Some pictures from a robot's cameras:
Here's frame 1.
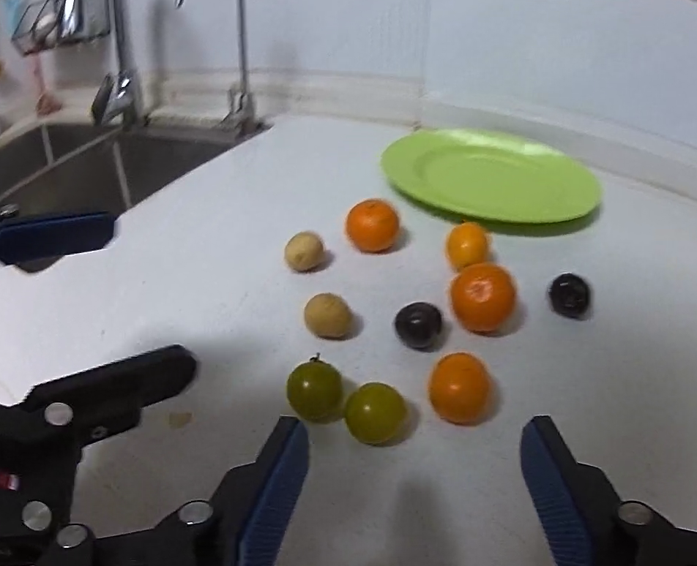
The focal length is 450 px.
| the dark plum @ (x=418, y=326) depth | 24.1 centimetres. |
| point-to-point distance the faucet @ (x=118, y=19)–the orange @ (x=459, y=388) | 74.0 centimetres. |
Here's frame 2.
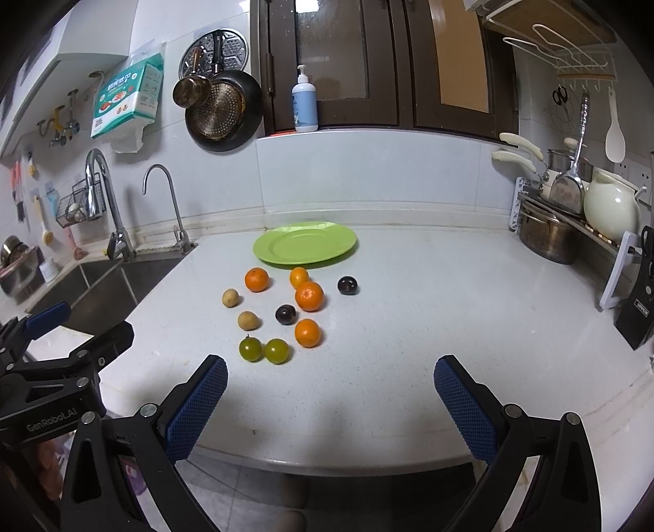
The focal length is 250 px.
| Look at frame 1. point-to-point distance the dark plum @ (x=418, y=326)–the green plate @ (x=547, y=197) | 23.4 centimetres. |
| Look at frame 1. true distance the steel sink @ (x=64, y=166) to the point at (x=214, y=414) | 61.7 centimetres. |
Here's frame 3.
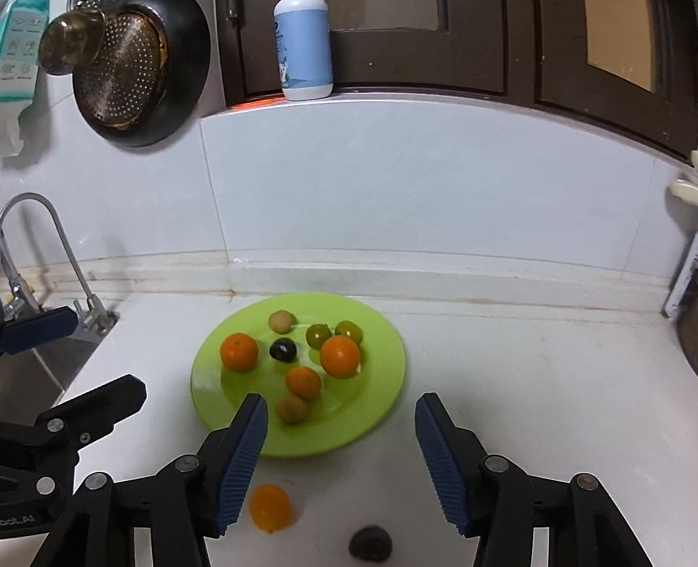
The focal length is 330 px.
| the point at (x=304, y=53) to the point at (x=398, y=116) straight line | 12.2 centimetres. |
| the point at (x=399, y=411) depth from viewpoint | 28.1 centimetres. |
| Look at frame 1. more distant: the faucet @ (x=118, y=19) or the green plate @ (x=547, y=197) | The faucet. |
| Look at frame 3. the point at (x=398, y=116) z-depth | 31.1 centimetres. |
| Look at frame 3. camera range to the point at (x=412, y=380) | 31.1 centimetres. |
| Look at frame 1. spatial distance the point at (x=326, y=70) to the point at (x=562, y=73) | 32.0 centimetres. |
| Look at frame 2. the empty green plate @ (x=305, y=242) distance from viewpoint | 54.6 centimetres. |
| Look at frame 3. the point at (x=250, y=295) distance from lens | 44.1 centimetres. |
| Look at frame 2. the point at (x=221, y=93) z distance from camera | 43.2 centimetres. |
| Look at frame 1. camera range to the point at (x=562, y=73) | 44.8 centimetres. |
